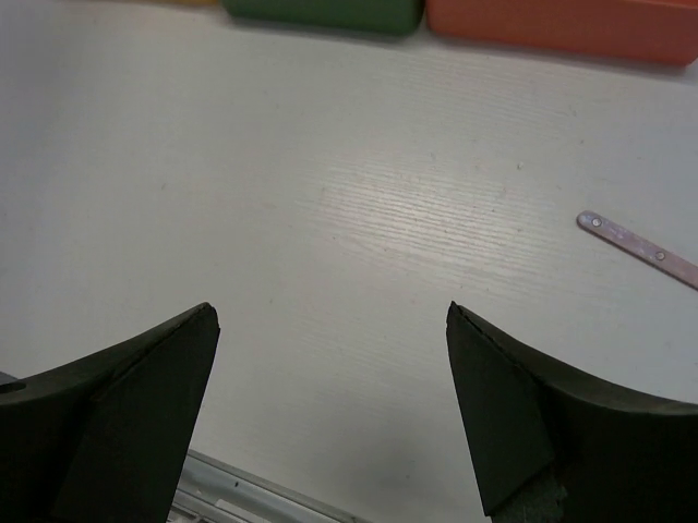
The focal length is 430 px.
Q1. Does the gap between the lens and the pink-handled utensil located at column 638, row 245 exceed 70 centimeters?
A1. no

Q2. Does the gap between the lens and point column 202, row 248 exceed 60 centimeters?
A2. no

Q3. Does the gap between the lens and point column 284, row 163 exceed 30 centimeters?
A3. yes

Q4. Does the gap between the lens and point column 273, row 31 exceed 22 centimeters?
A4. yes

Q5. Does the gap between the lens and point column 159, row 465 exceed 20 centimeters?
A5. no

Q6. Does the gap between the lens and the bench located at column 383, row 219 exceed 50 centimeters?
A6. no

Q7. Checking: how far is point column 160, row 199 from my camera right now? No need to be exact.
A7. 37 centimeters

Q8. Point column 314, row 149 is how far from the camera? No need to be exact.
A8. 35 centimeters

